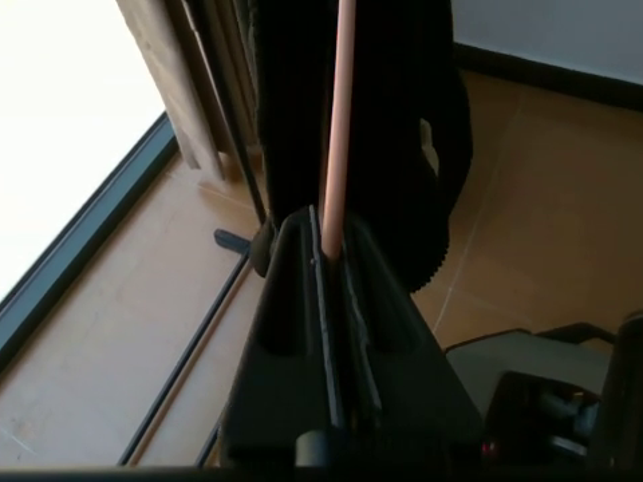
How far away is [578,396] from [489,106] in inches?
39.07

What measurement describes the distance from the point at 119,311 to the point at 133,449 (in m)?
0.372

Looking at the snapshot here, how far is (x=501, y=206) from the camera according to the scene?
1302 millimetres

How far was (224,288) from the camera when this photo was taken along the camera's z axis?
1.177m

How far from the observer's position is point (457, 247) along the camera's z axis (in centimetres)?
123.9

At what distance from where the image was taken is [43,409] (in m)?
1.061

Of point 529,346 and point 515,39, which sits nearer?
point 529,346

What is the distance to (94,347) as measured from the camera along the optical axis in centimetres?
113.3

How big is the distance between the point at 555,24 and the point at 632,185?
55.3 centimetres

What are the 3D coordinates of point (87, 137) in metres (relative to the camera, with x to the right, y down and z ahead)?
(-0.766, -0.340, 1.363)

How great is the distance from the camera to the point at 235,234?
124.2cm

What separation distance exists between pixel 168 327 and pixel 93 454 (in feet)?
1.126

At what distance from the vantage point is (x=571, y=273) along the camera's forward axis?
1.189 m

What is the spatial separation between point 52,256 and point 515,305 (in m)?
1.311

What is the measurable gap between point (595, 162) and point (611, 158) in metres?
0.051

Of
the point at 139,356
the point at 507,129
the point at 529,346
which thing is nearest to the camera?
the point at 529,346

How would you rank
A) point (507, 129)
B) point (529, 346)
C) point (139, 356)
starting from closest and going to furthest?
point (529, 346) < point (139, 356) < point (507, 129)

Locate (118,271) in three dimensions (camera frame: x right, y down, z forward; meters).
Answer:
(-0.605, 0.088, 1.248)

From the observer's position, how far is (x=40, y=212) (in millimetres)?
1292

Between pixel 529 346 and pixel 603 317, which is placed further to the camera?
pixel 603 317

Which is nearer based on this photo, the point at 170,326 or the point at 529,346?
the point at 529,346

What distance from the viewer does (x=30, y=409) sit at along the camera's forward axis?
3.489ft

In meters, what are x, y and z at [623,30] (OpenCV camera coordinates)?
(0.891, -0.626, 1.343)
